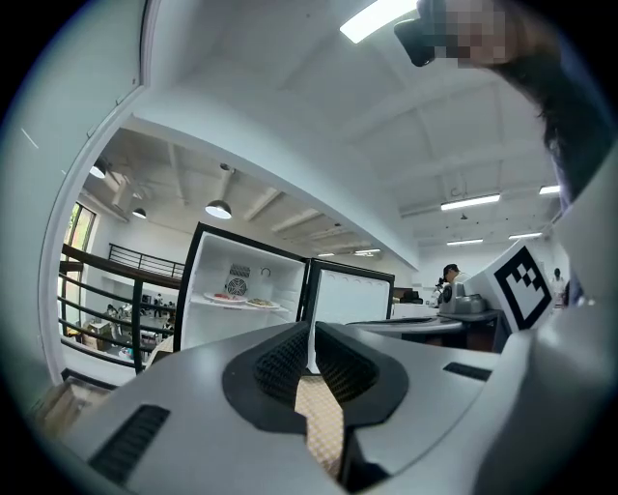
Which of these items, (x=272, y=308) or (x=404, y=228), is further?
(x=404, y=228)

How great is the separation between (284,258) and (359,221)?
215.6cm

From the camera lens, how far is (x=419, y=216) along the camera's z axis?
372.9cm

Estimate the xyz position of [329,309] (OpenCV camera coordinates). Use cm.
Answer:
(7.3, 23.2, 53.3)

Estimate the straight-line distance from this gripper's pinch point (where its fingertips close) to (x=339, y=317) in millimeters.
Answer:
490

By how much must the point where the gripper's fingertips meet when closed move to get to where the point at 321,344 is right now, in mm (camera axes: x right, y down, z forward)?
(0, 16, -15)

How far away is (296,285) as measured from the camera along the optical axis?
56.2 cm

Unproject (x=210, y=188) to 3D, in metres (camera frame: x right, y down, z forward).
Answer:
(-2.835, -1.748, 3.500)

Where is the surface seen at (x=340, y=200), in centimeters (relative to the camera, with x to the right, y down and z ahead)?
(44.5, -73.3, 210.3)

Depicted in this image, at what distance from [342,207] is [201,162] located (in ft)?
11.09

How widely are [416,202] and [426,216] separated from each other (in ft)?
2.26

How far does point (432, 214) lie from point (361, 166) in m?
2.78

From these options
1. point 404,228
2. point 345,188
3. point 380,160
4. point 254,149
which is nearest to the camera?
point 254,149

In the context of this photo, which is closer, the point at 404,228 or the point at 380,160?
the point at 380,160

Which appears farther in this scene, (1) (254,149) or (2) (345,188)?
(2) (345,188)

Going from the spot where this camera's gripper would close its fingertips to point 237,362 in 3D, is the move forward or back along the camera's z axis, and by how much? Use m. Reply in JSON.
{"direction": "back", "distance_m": 0.057}

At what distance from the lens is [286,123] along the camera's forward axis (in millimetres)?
1587

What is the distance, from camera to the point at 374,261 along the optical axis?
18.305 feet

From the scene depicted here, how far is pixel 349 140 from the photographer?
91.58 inches

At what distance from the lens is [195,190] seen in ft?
11.75

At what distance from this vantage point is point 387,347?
0.209ft

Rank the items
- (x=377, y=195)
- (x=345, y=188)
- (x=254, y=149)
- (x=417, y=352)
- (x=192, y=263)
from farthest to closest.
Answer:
(x=377, y=195) > (x=345, y=188) > (x=254, y=149) > (x=192, y=263) > (x=417, y=352)

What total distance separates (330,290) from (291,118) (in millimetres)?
2314

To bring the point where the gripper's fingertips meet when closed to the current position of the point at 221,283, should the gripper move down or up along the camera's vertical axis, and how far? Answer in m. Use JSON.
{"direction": "down", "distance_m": 0.089}

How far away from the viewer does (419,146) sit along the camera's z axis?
6.651 ft

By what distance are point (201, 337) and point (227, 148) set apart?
151.0cm

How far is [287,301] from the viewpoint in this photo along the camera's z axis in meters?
0.58
